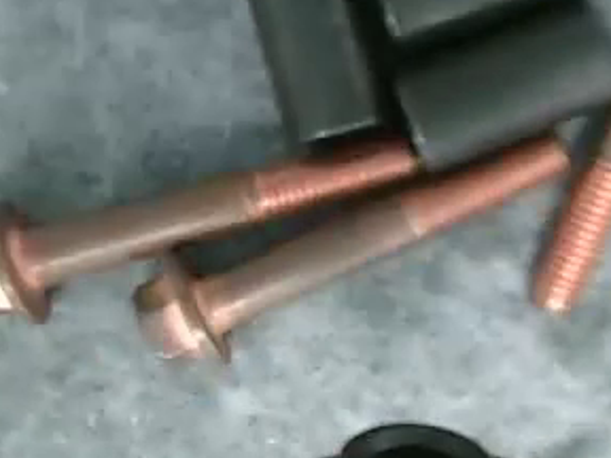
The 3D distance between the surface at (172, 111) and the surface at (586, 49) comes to 7 cm.
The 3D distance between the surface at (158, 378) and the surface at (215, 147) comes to 4 cm.
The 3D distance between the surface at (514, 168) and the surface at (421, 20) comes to 3 cm.
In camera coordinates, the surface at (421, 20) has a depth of 15 cm.
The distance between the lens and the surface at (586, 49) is 15 cm.
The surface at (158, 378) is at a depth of 17 cm.
